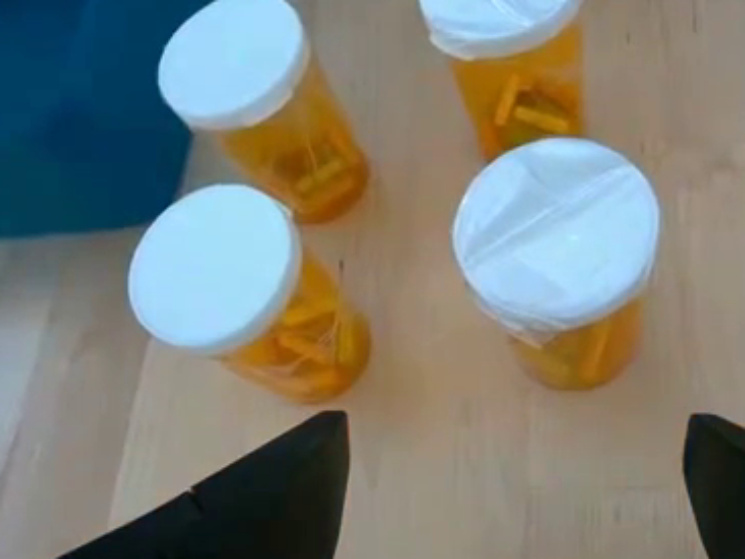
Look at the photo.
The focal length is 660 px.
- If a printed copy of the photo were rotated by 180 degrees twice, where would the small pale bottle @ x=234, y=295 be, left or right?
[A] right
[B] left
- [B]
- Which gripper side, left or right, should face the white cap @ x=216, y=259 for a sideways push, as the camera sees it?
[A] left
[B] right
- [A]
